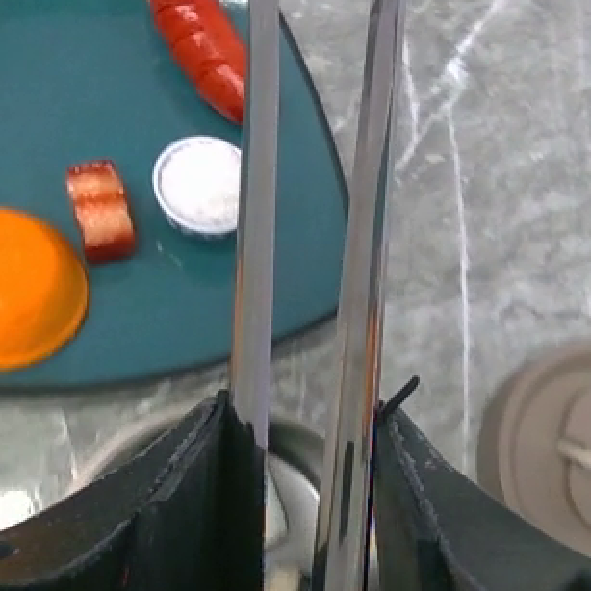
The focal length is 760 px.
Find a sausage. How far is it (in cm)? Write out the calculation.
Location: (195, 27)
Edge pixels: (165, 40), (224, 11)
Span in the image = √((224 − 165)² + (40 − 11)²) = 66 px
True span ≈ 2.8 cm
Distance from the camera = focal length × true span ÷ span in the image = 760 × 2.8 ÷ 66 = 32.2 cm
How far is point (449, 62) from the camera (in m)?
0.39
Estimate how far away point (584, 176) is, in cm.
39.4
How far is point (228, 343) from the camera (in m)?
0.30
